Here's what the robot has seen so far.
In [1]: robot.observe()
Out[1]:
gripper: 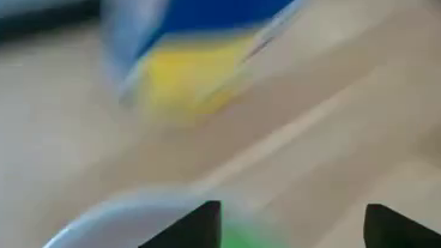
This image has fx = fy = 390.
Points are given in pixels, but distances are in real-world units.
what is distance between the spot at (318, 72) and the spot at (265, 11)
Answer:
About 0.175 meters
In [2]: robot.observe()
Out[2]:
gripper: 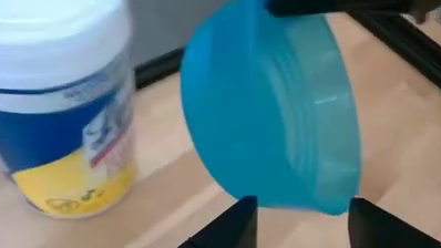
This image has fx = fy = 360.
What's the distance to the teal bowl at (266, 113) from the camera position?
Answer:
About 0.143 meters
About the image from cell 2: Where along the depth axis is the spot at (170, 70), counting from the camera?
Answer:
About 0.465 meters
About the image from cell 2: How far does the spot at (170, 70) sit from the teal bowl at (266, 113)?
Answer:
About 0.338 meters
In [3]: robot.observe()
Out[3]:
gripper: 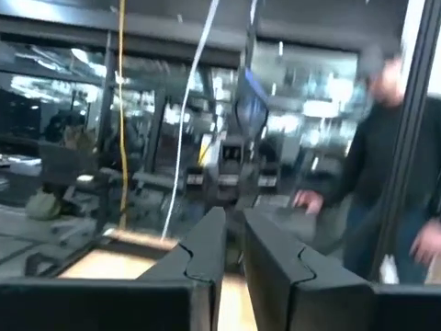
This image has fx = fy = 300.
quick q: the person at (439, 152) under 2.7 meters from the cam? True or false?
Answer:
True
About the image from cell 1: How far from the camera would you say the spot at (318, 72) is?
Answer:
About 0.372 meters
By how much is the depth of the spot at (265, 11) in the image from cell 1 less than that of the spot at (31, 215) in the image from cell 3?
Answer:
3.077 meters
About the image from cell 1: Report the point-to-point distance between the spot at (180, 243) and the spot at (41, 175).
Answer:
About 0.196 meters
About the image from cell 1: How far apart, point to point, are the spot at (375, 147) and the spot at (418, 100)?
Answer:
About 0.102 meters
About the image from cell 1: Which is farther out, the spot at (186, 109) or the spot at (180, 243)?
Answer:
The spot at (186, 109)
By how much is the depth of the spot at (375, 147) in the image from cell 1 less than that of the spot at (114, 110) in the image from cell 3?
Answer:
3.114 meters
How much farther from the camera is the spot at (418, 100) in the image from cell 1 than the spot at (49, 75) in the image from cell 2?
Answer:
0.213 meters
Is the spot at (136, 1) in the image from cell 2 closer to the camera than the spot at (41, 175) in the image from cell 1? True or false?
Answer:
False
